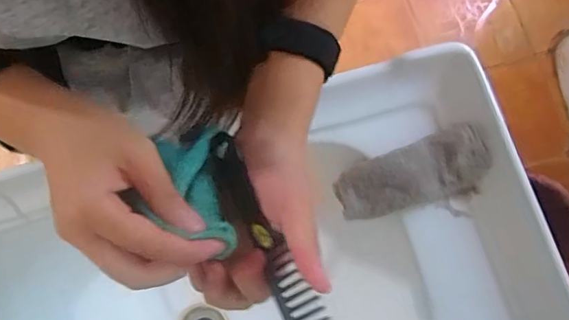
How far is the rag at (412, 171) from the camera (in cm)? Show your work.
Opposite edges: (340, 205), (489, 149)
Physical span ≈ 18.6 cm
Apparent span = √((489 − 340)² + (205 − 149)²) = 159 px
Focal length ≈ 460 px
Depth = focal length × physical span ÷ apparent span = 460 × 18.6 ÷ 159 = 53.8 cm
